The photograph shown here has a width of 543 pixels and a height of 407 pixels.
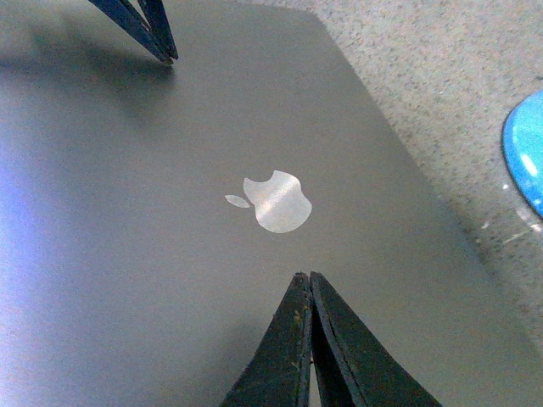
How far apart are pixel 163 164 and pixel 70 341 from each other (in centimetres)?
8.5

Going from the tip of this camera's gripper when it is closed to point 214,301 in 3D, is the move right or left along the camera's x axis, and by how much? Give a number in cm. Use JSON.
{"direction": "left", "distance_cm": 3.0}

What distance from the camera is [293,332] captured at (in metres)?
0.07

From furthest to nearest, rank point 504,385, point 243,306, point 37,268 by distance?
point 504,385 → point 243,306 → point 37,268

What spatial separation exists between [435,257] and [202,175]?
130mm

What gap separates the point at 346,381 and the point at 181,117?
6.18 inches

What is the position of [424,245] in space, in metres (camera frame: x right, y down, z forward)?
(0.083, 0.021, 0.182)

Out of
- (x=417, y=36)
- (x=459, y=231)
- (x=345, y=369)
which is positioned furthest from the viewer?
(x=417, y=36)

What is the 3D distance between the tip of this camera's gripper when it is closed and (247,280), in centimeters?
4.6

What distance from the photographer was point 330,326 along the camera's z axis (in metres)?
0.08

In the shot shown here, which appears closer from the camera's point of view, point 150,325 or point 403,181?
point 150,325

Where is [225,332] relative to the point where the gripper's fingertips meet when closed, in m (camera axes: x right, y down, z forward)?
(-0.025, 0.024, 0.025)

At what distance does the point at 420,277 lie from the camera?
172 millimetres

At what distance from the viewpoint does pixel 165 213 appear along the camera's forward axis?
146 millimetres

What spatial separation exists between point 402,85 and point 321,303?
21.9 centimetres

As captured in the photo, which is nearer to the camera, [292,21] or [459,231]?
[459,231]

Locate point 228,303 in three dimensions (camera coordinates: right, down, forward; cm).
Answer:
(-1.7, 3.8, 13.3)

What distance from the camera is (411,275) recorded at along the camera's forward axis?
6.77 inches

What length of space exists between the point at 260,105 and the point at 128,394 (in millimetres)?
162

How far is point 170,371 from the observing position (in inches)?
4.38

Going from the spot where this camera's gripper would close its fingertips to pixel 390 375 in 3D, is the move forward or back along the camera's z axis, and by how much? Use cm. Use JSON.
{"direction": "back", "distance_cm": 3.8}

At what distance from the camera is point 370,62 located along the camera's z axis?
0.26 m

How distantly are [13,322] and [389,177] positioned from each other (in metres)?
0.18

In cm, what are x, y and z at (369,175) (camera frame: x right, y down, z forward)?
(5.7, -1.9, 19.8)

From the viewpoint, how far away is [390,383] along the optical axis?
0.199 ft

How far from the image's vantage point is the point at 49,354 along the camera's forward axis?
101 millimetres

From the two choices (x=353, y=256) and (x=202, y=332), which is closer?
(x=202, y=332)
